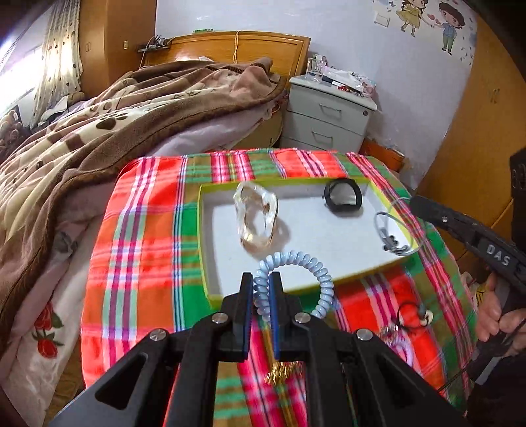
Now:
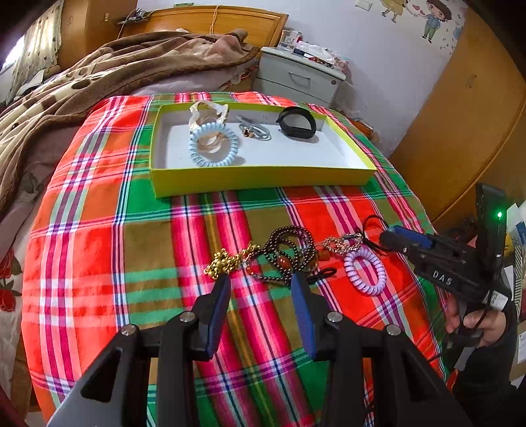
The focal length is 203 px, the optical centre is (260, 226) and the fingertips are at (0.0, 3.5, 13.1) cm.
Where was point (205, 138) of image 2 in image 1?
[255, 237]
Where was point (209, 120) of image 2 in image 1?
[255, 208]
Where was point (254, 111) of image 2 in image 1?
[299, 185]
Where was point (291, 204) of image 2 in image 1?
[340, 307]
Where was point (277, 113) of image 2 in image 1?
[322, 185]
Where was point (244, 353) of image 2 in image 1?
out of view
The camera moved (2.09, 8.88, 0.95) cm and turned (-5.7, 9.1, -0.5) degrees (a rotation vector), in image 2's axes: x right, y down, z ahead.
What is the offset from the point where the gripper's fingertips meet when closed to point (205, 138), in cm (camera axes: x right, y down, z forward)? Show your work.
Match in image 1: (255, 237)
Lens distortion: too large to triangulate
Depth by eye ≈ 19.5 cm
Right of the camera ≈ -5.8 cm
Down from the camera ≈ -9.3 cm
Offset = (right, down, depth) - fingertips = (-5.8, -9.3, 19.5) - (0.0, 3.5, 13.1) = (-5.8, -12.8, 6.4) cm
If I closed now, would that point be between the fingertips? no
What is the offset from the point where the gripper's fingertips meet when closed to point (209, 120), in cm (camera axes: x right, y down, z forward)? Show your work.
Match in image 1: (255, 208)
Lens distortion: too large to triangulate
Depth by eye ≈ 22.0 cm
Right of the camera ≈ -6.2 cm
Down from the camera ≈ -13.0 cm
Offset = (right, down, depth) - fingertips = (-6.2, -13.0, 22.0) - (0.0, 3.5, 13.1) = (-6.2, -16.5, 8.9) cm
If I closed now, would that point be between the fingertips? no
